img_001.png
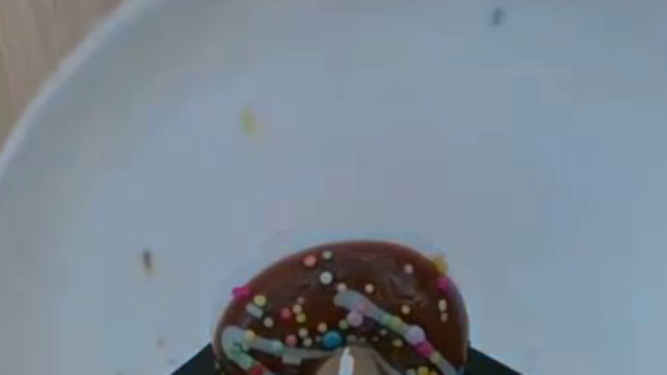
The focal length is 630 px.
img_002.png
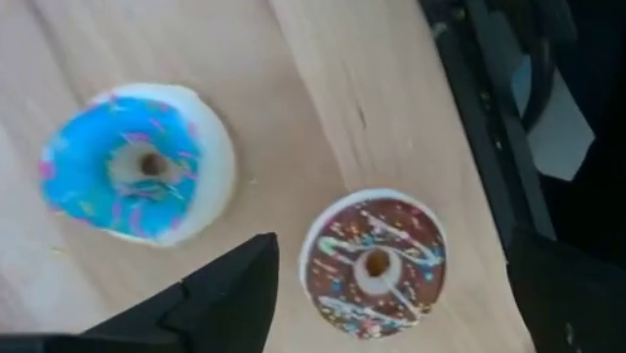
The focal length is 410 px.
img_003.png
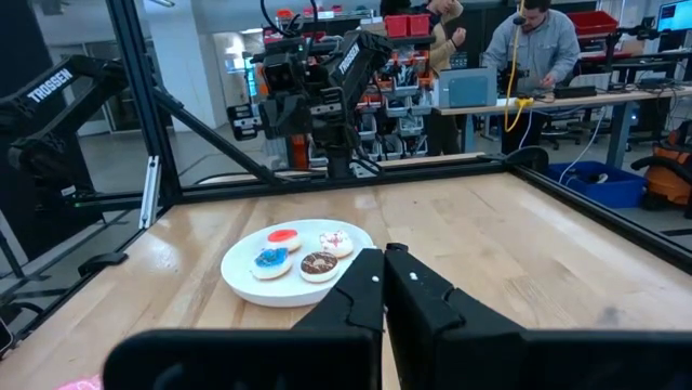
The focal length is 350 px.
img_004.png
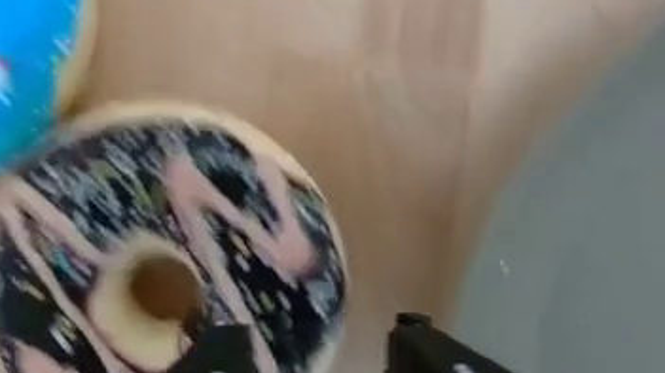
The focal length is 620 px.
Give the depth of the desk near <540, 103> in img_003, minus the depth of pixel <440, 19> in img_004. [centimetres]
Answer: 205.8 centimetres
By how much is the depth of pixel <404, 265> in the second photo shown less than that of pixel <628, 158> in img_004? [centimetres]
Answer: 2.1 centimetres
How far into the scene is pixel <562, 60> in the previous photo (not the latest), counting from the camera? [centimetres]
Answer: 219.1 centimetres
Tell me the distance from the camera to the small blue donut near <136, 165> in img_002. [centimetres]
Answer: 12.9 centimetres
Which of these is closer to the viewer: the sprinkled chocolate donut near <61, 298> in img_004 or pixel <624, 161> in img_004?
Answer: The sprinkled chocolate donut near <61, 298> in img_004
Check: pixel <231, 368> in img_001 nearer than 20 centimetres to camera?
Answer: Yep
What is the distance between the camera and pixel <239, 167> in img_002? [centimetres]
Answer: 13.8 centimetres
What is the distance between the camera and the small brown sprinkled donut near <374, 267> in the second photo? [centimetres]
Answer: 12.5 centimetres
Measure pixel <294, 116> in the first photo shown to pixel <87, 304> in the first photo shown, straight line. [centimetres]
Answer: 5.8 centimetres
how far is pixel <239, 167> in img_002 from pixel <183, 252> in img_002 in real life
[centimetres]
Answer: 3.5 centimetres
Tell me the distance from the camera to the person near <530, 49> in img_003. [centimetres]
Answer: 219.8 centimetres
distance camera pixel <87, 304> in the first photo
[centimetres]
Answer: 12.5 centimetres
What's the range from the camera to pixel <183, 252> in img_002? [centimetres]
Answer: 14.3 centimetres
